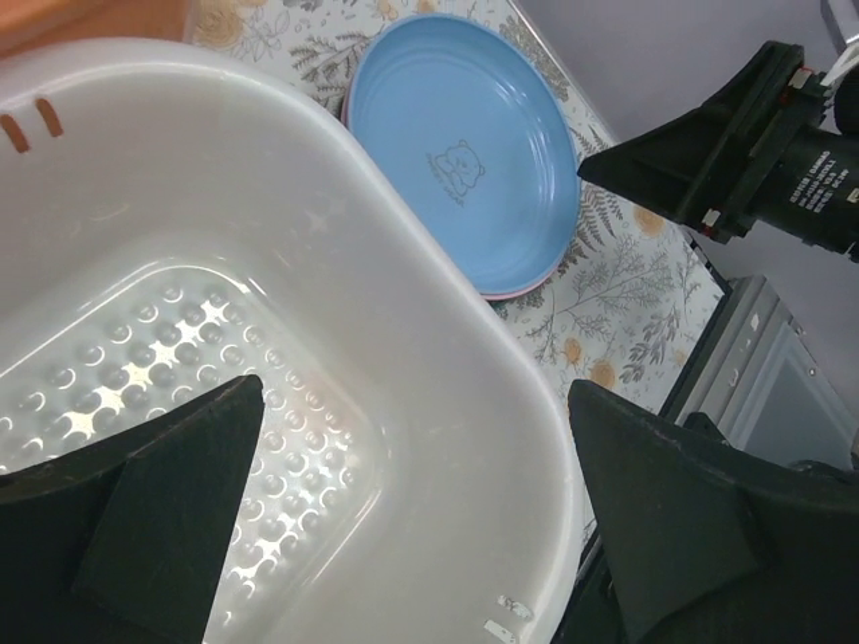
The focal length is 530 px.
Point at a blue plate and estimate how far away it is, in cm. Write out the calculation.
Position in the image: (454, 114)
Opposite edges: (387, 30), (563, 251)
Size in the image = √((563 − 387)² + (251 − 30)²) = 283 px
True size ≈ 19.7 cm
Depth = focal length × true size / size in the image = 530 × 19.7 / 283 = 36.9 cm
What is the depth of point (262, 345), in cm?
32.6
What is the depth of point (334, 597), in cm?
31.8
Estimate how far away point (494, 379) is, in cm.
24.7
